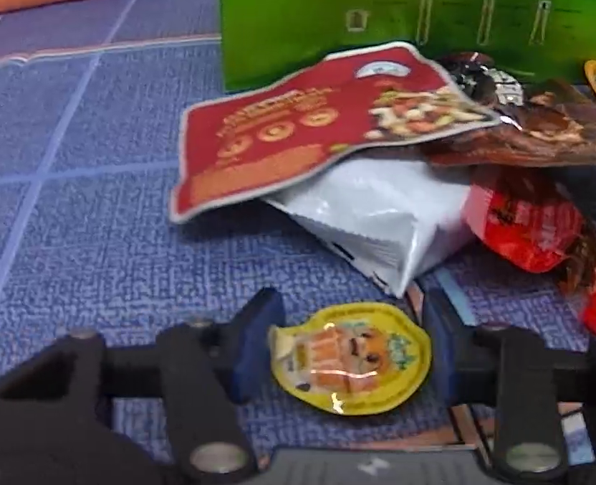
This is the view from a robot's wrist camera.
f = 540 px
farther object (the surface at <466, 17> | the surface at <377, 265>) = surface at <466, 17>
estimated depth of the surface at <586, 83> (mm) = 297
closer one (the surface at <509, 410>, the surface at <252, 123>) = surface at <509, 410>
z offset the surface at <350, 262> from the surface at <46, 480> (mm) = 129
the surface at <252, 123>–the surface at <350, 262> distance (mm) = 81
